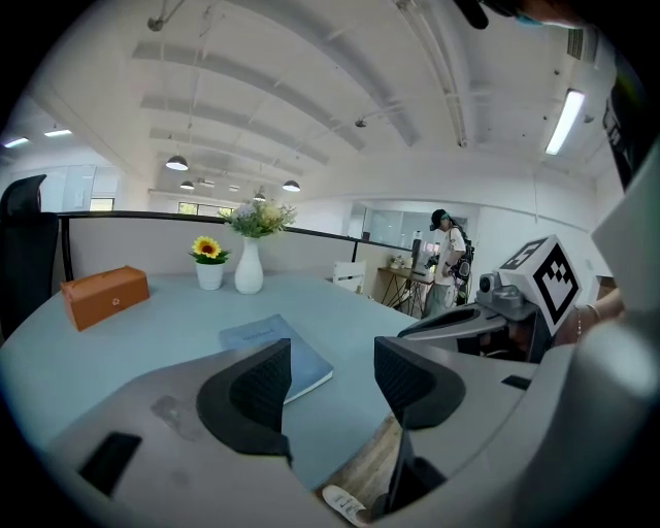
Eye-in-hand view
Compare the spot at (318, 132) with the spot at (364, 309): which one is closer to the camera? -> the spot at (364, 309)
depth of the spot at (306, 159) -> 4.44m
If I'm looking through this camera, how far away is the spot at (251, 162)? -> 4.37m
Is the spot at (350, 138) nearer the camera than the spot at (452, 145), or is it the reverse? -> the spot at (452, 145)
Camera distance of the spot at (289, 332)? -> 0.33m
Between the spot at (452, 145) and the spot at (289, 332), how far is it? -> 4.33m
